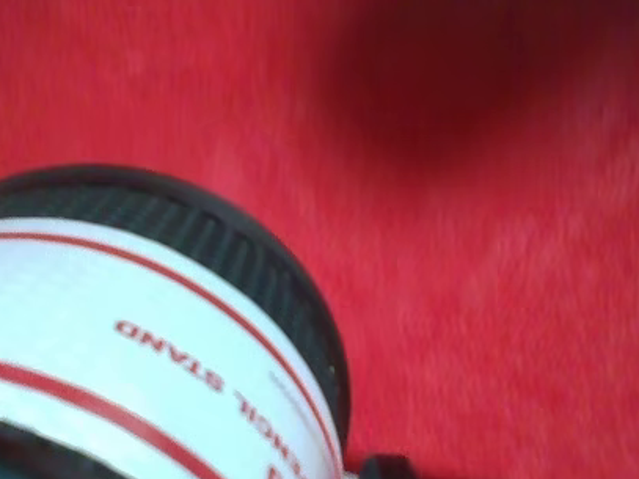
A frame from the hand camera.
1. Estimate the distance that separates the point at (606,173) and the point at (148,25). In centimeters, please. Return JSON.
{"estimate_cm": 14.8}
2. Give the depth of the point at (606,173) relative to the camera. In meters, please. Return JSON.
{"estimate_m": 0.301}
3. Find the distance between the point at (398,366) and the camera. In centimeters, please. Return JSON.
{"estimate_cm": 31.7}
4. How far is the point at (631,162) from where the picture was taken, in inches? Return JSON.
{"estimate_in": 11.8}
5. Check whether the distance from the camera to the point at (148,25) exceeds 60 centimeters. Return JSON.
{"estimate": false}
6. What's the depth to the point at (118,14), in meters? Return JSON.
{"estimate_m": 0.295}
